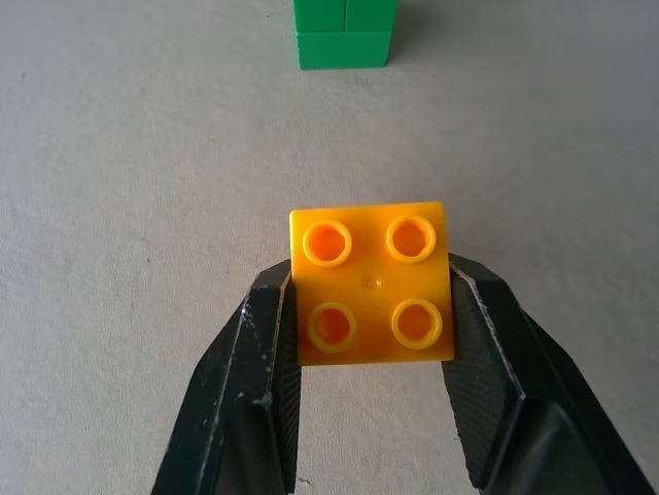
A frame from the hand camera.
Q1. If I'm looking through this camera, how far away is the yellow cube at <370, 285>? Tell me briefly.
A1. 0.084 m or so.

Q2. If I'm looking through this camera, how far away is the surface at <127, 207>? Tell me briefly.
A2. 0.127 m or so.

Q3. If I'm looking through this camera, how far away is the surface at <122, 452>? Tell me briefly.
A3. 0.110 m or so.

Q4. If I'm looking through this camera, how far away is the surface at <95, 221>? Tell me briefly.
A4. 0.126 m or so.

Q5. If I'm looking through this camera, how far away is the surface at <422, 339>? Tell me briefly.
A5. 0.083 m or so.

Q6. If I'm looking through this camera, how far away is the surface at <206, 276>? Tell me briefly.
A6. 0.120 m or so.

Q7. Nearer to camera: the surface at <623, 177>, or the surface at <136, 406>? Tell me briefly.
A7. The surface at <136, 406>, I think.

Q8. how far is the surface at <422, 339> from the yellow cube at <370, 285> in real life
Answer in a sentence.
A8. It's about 0.015 m.

